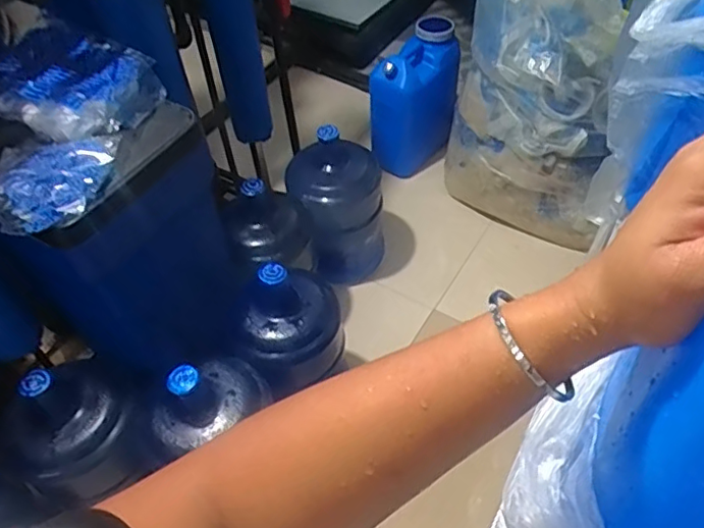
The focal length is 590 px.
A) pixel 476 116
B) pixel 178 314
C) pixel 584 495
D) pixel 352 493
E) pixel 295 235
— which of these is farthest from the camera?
pixel 476 116

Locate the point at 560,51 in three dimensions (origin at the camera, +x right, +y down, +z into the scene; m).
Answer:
(0.513, -0.521, 1.436)

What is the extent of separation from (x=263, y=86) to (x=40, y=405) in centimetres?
90.4

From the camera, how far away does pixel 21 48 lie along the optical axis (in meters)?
1.017

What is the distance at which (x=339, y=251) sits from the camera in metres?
1.686

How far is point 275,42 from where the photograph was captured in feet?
4.926

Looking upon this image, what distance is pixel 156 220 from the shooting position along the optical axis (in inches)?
42.69

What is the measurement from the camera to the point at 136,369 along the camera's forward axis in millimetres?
1224

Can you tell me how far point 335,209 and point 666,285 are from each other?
57.36 inches

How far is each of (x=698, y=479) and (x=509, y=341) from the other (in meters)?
0.093

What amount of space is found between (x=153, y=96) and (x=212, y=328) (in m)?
0.566

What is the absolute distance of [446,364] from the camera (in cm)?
27.8

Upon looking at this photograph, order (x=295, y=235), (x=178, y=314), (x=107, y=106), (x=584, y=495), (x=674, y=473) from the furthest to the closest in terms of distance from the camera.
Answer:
(x=295, y=235), (x=178, y=314), (x=107, y=106), (x=584, y=495), (x=674, y=473)

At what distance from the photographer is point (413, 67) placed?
1.867m

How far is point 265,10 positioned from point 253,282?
0.636 meters

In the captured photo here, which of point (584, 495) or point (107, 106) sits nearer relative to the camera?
point (584, 495)

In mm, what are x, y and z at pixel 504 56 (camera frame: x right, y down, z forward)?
(399, -541, 1533)

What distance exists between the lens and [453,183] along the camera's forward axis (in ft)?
6.499

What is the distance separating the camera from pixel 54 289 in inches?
43.43

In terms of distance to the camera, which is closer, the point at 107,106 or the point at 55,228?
the point at 55,228

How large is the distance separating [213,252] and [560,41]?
974mm

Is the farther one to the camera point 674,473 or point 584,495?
point 584,495

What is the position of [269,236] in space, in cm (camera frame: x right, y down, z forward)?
(-19.4, -6.4, 140.9)
